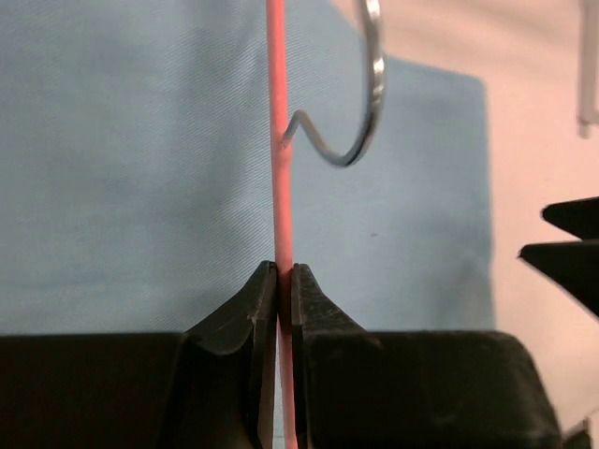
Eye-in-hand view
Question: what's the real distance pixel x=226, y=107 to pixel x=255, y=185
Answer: 5.3 centimeters

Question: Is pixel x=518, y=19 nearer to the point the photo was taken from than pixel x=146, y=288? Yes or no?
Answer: No

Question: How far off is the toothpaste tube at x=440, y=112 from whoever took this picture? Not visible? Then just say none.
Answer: none

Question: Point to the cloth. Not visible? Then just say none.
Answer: x=140, y=159

